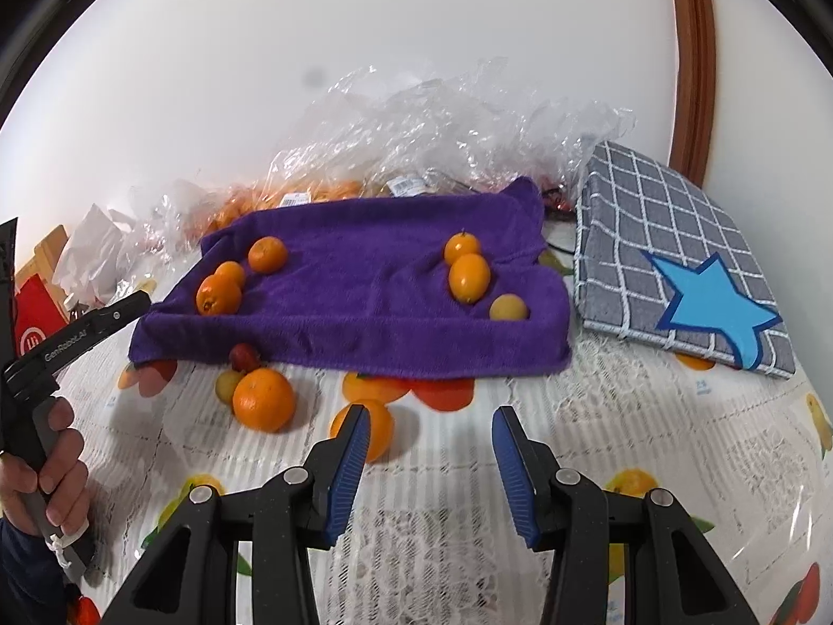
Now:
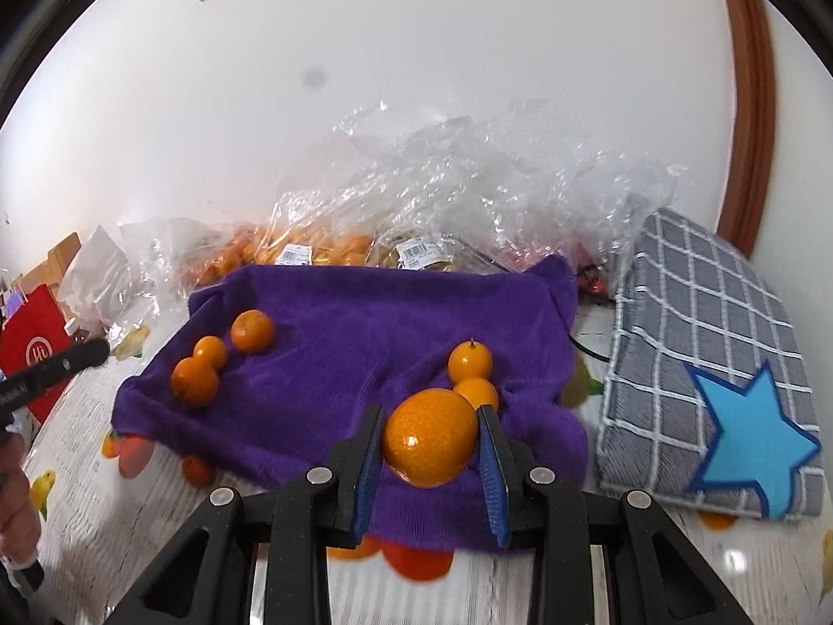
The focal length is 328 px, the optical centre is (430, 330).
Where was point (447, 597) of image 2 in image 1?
[475, 417]
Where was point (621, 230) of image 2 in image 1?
[574, 152]
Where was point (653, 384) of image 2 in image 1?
[615, 261]
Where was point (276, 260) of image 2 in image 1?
[277, 206]
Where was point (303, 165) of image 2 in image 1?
[297, 126]
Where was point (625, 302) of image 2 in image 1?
[584, 209]
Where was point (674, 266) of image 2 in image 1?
[624, 183]
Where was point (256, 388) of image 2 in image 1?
[277, 296]
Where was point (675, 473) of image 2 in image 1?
[645, 315]
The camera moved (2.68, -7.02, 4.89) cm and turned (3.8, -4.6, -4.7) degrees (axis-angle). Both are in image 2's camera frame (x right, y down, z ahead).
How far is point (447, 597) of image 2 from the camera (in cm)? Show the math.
In image 1: (475, 417)
Lens distortion: too large to triangulate
Depth ≈ 12.7 cm
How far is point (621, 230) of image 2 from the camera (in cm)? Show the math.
In image 1: (574, 152)
Lens distortion: too large to triangulate
Depth ≈ 23.8 cm
